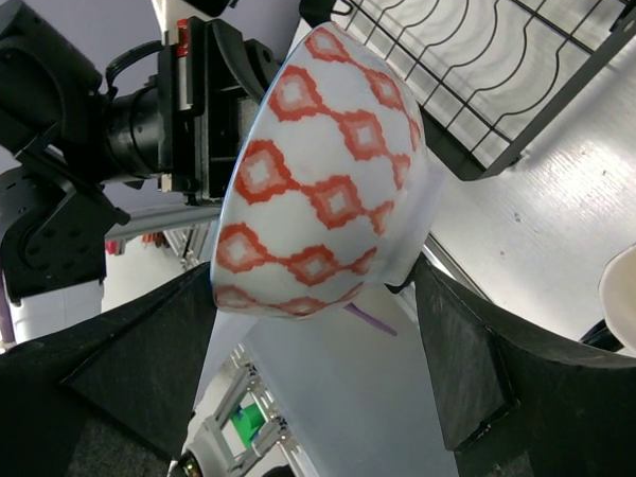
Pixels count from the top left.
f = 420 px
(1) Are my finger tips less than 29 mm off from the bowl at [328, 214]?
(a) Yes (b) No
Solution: b
